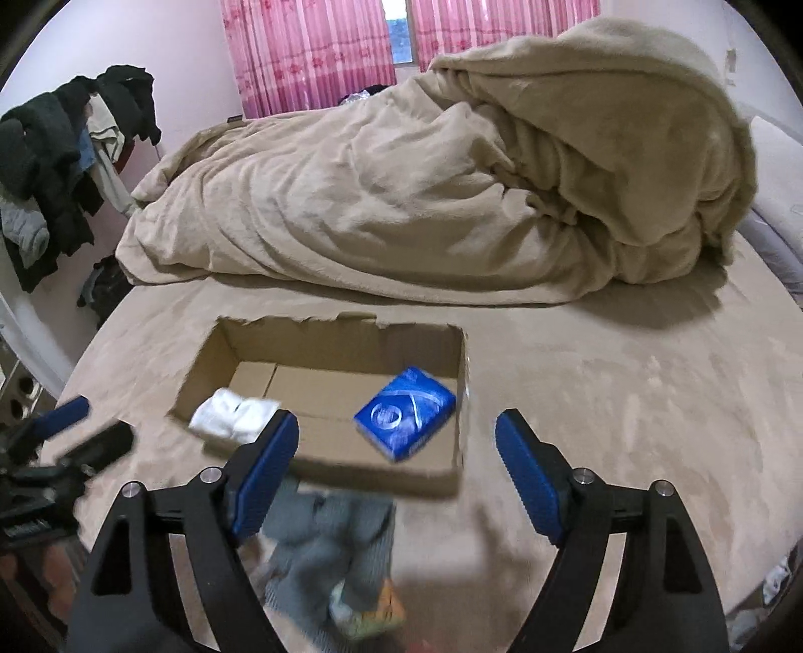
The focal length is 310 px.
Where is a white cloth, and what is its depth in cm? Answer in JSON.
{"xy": [227, 416], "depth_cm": 24.2}
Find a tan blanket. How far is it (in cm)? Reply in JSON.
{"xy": [531, 169], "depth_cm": 30.8}
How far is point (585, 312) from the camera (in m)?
0.34
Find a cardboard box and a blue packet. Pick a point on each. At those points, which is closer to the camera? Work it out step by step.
Cardboard box: pixel (321, 368), depth ≈ 31.1 cm
Blue packet: pixel (414, 404), depth ≈ 24.7 cm
Compare the depths: 24.7 < 31.1
Closer to the camera: blue packet
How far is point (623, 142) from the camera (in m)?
0.19
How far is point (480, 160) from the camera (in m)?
0.29
